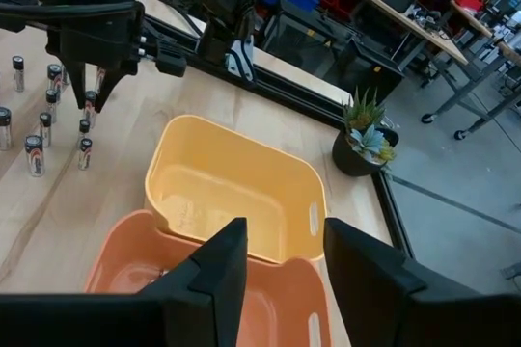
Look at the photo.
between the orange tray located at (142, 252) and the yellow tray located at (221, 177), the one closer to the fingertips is the orange tray.
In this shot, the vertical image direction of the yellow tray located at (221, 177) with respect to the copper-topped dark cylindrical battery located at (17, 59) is down.
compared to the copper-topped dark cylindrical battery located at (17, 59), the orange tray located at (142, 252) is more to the right in this shot.
